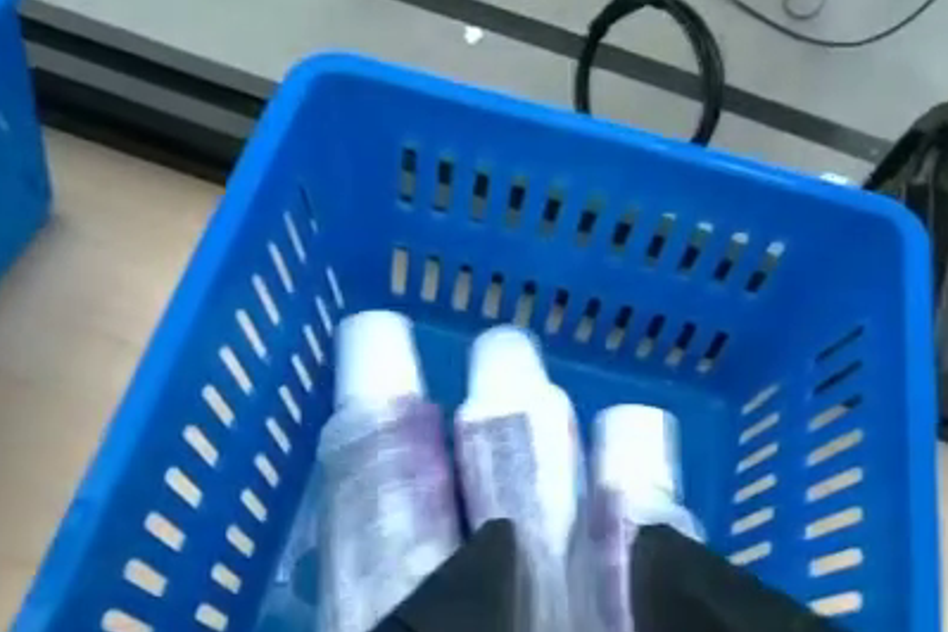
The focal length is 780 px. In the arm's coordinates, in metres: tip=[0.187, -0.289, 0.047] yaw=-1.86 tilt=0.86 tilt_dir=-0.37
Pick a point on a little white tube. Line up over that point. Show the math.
Little white tube: pixel (550, 500)
Spot straight below the gripper: (545, 584)
Gap right in the image ≈ 0.001 m
Gap up in the image ≈ 0.015 m
Image right, in the arm's axes = (cos(yaw), sin(yaw)) = (cos(-1.86), sin(-1.86)) = (-0.285, -0.958)
Image up, in the arm's axes = (-sin(yaw), cos(yaw)) = (0.958, -0.285)
Move = gap right × image right + gap up × image up = 0.001 × (-0.285, -0.958) + 0.015 × (0.958, -0.285) = (0.014, -0.005) m
Target = tip + move = (0.187, -0.289) + (0.014, -0.005) = (0.201, -0.294) m
Distance to move = √(0.014² + (-0.005)²) = 0.015 m
Lined up before the move (within 0.02 m)? 0.015 < 0.02, so yes
